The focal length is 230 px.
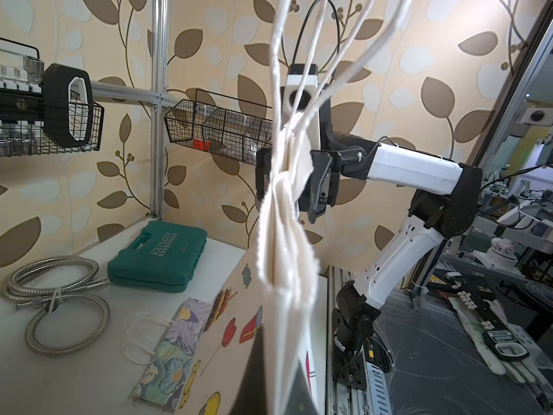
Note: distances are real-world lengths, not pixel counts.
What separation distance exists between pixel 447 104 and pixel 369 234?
1.376 feet

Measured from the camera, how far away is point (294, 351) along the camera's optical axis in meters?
0.072

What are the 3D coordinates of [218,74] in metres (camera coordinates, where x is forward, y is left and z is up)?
(0.747, 0.187, 0.402)

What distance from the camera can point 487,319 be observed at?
0.712m

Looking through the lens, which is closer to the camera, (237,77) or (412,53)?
(412,53)

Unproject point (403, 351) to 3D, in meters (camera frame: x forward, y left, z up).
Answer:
(0.593, -0.322, -0.342)

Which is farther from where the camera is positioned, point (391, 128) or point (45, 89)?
point (391, 128)

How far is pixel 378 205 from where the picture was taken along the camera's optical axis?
770 mm

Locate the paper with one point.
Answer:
[287,251]

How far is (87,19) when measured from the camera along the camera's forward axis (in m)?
0.538

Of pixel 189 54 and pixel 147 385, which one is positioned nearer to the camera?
pixel 147 385

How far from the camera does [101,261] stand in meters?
0.627

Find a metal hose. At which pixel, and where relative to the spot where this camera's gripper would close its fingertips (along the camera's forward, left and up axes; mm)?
(54, 301), offset (382, 462, -133)

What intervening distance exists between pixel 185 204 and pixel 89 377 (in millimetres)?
607

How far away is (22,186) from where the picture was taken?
498mm

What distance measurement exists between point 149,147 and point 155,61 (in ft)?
0.864

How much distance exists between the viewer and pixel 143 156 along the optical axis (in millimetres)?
817

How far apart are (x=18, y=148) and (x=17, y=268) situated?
346 mm

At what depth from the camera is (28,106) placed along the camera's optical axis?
350 millimetres

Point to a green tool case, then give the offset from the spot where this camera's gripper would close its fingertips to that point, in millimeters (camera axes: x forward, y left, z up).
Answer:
(159, 251), offset (539, 322, -62)
